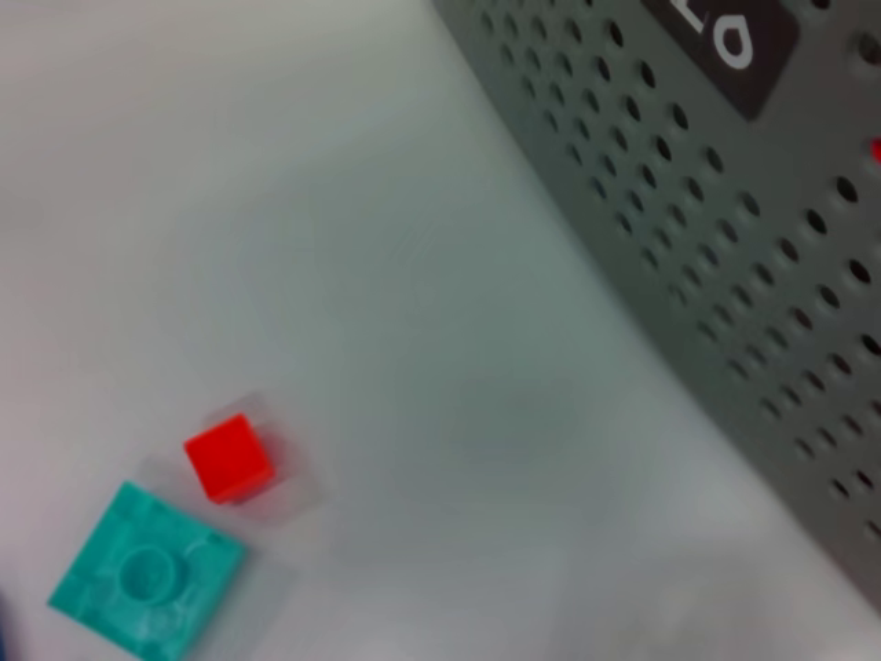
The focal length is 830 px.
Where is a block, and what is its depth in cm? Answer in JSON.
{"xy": [152, 574], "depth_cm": 19.1}
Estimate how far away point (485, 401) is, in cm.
21.2
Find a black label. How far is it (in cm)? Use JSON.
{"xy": [741, 42], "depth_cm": 11.8}
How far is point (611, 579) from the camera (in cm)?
19.8
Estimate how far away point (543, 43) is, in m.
0.173
